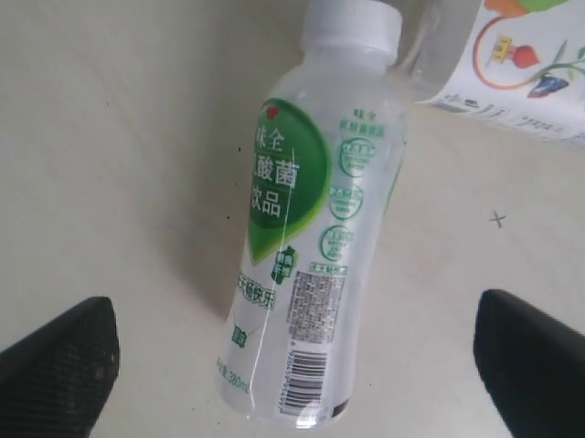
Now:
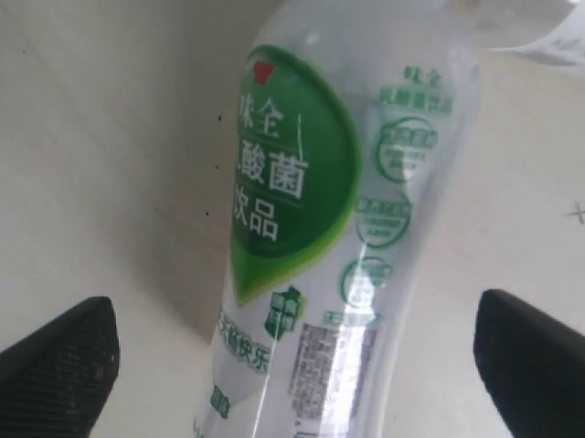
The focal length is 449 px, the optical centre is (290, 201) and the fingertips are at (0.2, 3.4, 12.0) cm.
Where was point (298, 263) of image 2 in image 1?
[293, 230]
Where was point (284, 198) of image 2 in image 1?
[284, 188]
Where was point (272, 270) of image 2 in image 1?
[276, 237]
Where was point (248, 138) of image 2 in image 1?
[262, 153]
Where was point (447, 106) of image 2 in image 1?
[380, 132]
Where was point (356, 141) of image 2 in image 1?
[327, 153]
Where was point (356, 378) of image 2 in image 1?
[332, 312]
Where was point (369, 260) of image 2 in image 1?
[338, 228]
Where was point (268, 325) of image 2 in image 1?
[273, 274]
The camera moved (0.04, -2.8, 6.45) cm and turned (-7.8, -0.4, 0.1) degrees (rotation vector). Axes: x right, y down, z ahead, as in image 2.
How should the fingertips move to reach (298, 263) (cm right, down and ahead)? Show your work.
Same point in image 1: (293, 230)
Lens distortion: small
Corrected for the turn = (293, 230) rotated by (7.8, 0.4, -0.1) degrees = (296, 169)
Disparity in y = 169 - 263 = -94 px
Pixels from centre = 169 - 201 = -32 px
Depth = (focal length * move down - pixels from centre * move ahead) / disparity = (449 * (-2.8) - (-32) * 6.45) / (-94) = (-1257.2 - (-206.4)) / (-94) = -1050.8 / (-94) = 11.2 cm
Right of the camera = (x - centre x) * depth / focal length = (298 - 290) * 11.2 / 449 = 0.2 cm
Down from the camera = (y - centre y) * depth / focal length = (263 - 201) * 11.2 / 449 = 1.5 cm
From the fingertips = (right, down, depth) - fingertips = (0.2, 1.5, 11.2) - (0.2, 3.4, 12.0) = (0.0, -1.9, -0.8) cm
Between the fingers? no
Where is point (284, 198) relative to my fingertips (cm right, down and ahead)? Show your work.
Same point in image 1: (284, 188)
Lens distortion: small
Corrected for the turn = (284, 188) rotated by (7.8, 0.4, -0.1) degrees = (287, 126)
Disparity in y = 126 - 198 = -72 px
Pixels from centre = 126 - 201 = -75 px
Depth = (focal length * move down - pixels from centre * move ahead) / disparity = (449 * (-2.8) - (-75) * 6.45) / (-72) = (-1257.2 - (-483.75)) / (-72) = -773.45 / (-72) = 10.7 cm
Right of the camera = (x - centre x) * depth / focal length = (284 - 290) * 10.7 / 449 = -0.1 cm
Down from the camera = (y - centre y) * depth / focal length = (198 - 201) * 10.7 / 449 = -0.1 cm
From the fingertips = (right, down, depth) - fingertips = (-0.1, -0.1, 10.7) - (0.2, 3.4, 12.0) = (-0.3, -3.5, -1.3) cm
Between the fingers? no
